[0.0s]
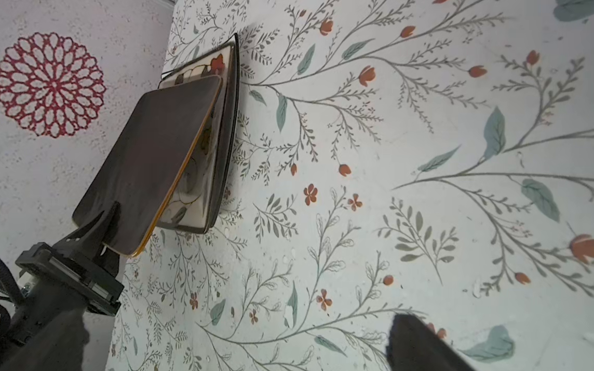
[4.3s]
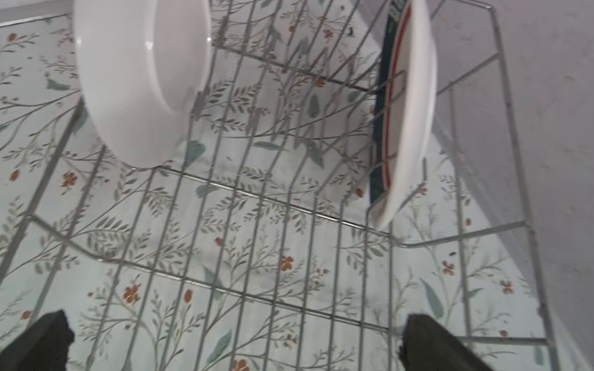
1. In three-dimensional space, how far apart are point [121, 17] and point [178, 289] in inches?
8.3
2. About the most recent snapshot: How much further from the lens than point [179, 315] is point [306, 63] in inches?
4.9
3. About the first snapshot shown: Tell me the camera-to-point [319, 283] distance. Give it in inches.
11.7
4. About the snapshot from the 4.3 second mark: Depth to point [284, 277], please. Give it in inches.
13.2
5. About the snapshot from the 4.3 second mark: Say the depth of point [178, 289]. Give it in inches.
11.8
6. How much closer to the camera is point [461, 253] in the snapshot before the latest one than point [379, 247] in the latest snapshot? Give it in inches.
5.6
